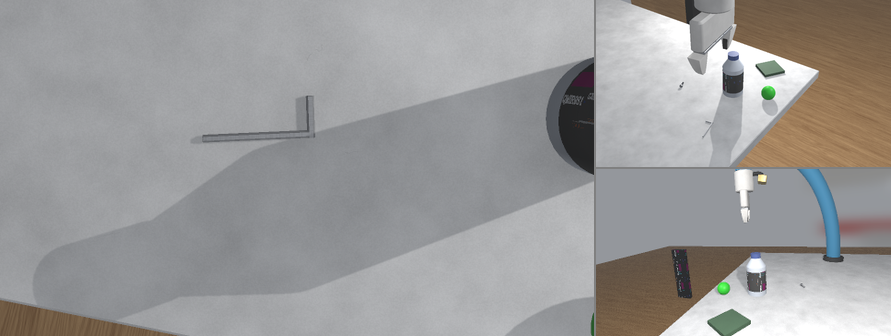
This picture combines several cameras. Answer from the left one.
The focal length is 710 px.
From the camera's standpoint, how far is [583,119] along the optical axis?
1.025 ft

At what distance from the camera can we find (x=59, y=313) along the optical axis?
107.9 cm

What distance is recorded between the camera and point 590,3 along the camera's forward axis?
0.34 metres

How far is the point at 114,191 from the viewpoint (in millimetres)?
347

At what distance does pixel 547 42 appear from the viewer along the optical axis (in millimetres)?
347

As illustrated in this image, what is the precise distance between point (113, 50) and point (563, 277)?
0.823ft

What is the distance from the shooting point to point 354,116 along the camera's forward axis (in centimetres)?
34.7

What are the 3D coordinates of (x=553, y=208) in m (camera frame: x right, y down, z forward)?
(0.128, 0.020, 0.359)

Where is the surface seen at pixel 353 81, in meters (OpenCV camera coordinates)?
(0.027, -0.042, 0.345)

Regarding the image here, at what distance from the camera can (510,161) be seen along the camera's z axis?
13.95 inches

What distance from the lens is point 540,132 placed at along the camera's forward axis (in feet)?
1.16

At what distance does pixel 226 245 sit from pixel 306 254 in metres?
0.04

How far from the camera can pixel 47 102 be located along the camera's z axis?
13.34 inches

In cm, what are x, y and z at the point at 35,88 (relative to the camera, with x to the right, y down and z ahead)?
(-12.6, -3.9, 33.7)
